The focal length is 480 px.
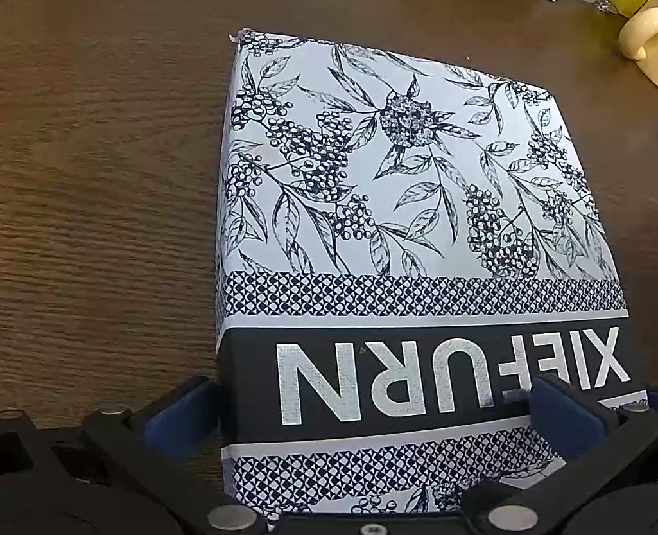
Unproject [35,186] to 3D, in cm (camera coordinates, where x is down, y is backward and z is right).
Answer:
(-3.2, -16.6, -12.0)

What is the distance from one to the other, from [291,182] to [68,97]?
0.124m

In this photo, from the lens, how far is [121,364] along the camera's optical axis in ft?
0.495

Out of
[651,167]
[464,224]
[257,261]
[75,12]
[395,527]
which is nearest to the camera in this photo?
[395,527]

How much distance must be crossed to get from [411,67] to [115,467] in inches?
7.18

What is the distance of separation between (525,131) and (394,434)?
144mm

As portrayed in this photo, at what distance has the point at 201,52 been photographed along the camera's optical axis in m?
0.215

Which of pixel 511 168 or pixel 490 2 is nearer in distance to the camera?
pixel 511 168

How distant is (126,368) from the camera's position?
15.1cm

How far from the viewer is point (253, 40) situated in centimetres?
17.4

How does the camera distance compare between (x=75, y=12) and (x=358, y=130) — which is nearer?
(x=358, y=130)

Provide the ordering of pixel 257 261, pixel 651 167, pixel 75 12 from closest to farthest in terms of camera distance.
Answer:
pixel 257 261 → pixel 75 12 → pixel 651 167

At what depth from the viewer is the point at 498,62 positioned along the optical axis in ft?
0.903

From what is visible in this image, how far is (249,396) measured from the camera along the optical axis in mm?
122

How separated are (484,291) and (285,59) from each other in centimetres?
11.4

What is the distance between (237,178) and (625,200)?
0.239 meters

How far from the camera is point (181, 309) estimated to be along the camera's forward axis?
16.4cm

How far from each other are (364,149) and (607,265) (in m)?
0.112

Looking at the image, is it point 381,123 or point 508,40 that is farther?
point 508,40

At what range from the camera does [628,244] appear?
24.0 centimetres

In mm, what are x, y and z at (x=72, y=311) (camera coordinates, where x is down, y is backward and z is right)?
(16, -153, -92)

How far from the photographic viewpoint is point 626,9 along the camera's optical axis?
38.5 cm

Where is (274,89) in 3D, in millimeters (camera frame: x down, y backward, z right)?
(-64, -165, -21)
